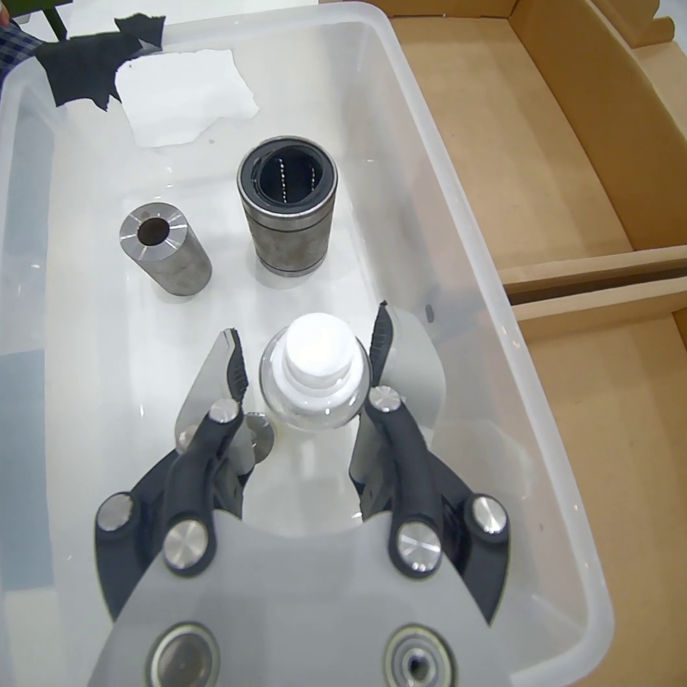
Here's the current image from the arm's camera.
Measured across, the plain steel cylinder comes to 1.4 inches.
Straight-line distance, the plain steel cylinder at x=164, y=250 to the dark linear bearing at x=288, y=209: 2.8 inches.
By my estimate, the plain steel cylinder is 6.6 inches from the camera.
